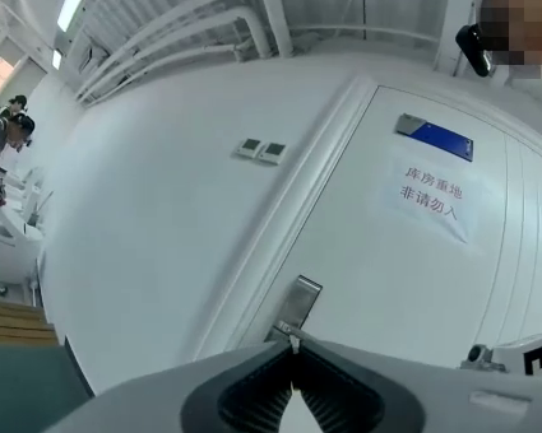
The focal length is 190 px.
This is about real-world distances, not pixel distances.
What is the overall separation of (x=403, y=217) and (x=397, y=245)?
0.084 meters

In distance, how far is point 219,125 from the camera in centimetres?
86.6

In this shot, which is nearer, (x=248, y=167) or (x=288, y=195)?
(x=288, y=195)

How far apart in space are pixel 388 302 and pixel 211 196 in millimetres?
649

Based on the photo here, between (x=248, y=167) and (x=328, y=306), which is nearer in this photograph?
(x=328, y=306)

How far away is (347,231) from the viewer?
492 millimetres

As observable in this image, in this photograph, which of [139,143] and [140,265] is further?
[139,143]

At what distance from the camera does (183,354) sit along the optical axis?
1.562ft

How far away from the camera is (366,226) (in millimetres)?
481

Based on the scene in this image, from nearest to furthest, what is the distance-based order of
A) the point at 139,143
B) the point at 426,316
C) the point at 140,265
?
the point at 426,316 < the point at 140,265 < the point at 139,143

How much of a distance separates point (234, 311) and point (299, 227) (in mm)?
298

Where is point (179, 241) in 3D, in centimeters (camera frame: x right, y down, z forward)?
(-33.2, 8.2, 66.3)

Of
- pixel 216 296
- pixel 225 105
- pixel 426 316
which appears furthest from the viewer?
pixel 225 105

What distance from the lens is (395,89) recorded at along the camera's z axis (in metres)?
0.665

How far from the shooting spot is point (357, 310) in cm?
40.1

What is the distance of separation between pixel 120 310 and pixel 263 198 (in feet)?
2.460

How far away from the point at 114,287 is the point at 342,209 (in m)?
0.982

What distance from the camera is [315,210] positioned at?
546 mm

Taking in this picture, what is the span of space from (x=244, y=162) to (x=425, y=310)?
0.727m

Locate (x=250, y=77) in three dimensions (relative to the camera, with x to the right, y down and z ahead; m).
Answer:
(-0.124, -0.790, 1.001)

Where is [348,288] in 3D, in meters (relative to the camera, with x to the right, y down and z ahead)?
(0.193, 0.176, 0.430)

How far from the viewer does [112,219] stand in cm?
90.0

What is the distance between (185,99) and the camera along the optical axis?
1144 millimetres
